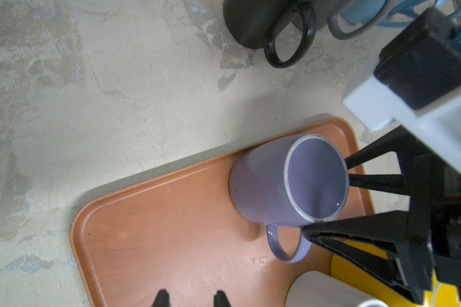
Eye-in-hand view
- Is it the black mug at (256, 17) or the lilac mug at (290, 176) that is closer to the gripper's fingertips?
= lilac mug
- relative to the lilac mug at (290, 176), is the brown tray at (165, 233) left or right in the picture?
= left
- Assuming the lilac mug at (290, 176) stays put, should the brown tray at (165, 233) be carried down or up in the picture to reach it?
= up
